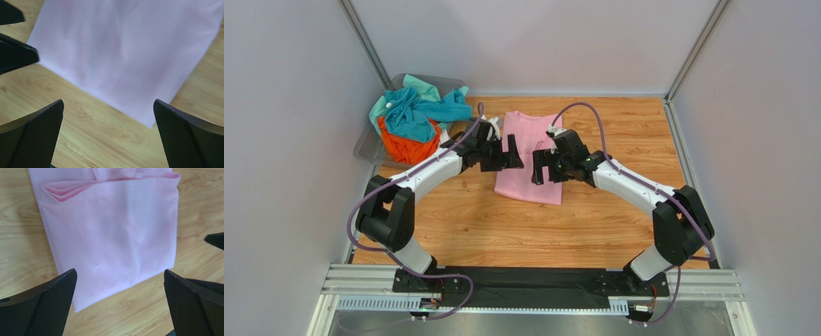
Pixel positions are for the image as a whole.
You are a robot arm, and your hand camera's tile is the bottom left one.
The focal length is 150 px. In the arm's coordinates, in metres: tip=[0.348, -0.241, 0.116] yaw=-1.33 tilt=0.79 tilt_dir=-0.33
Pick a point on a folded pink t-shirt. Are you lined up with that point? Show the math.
Folded pink t-shirt: pixel (109, 231)
Spot straight below the gripper: (87, 251)
Offset right in the image ≈ 0.037 m
Offset up in the image ≈ 0.031 m
Image right, in the arm's axes = (cos(yaw), sin(yaw)) = (cos(-1.33), sin(-1.33)) = (0.238, -0.971)
Image up, in the arm's axes = (-sin(yaw), cos(yaw)) = (0.971, 0.238)
Move = offset right × image right + offset up × image up = 0.037 × (0.238, -0.971) + 0.031 × (0.971, 0.238) = (0.039, -0.029) m
Goal = tip + move = (0.348, -0.241) + (0.039, -0.029) = (0.387, -0.270) m
Length of the move = √(0.039² + (-0.029)²) = 0.049 m
Lined up (within 0.02 m)? 0.049 ≥ 0.02, so no
